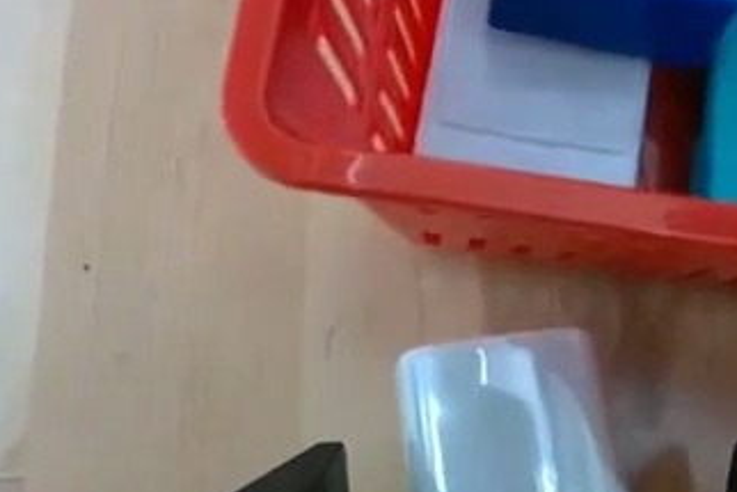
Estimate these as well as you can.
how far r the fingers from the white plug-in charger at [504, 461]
2.2 centimeters

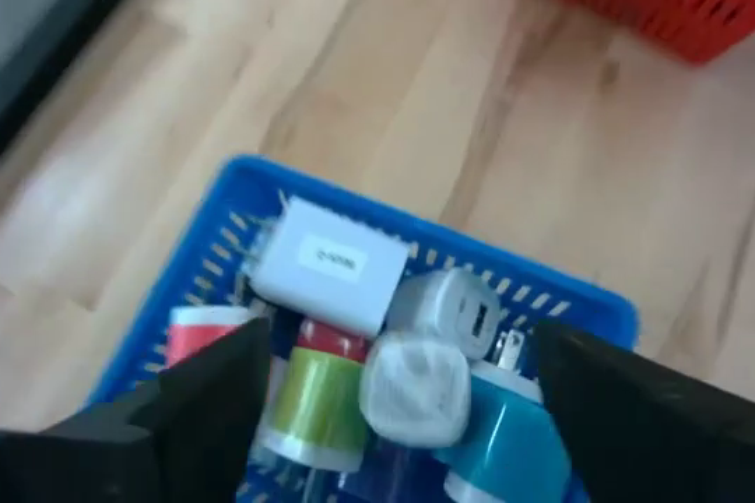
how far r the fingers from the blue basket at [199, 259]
9.6 centimeters

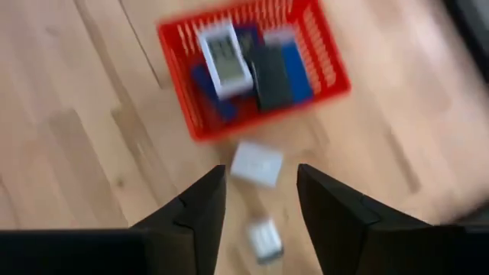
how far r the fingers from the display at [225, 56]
15.6 centimeters

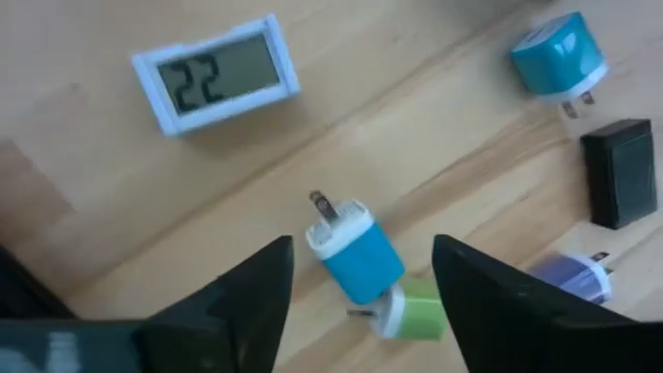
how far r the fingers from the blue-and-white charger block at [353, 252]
5.1 centimeters

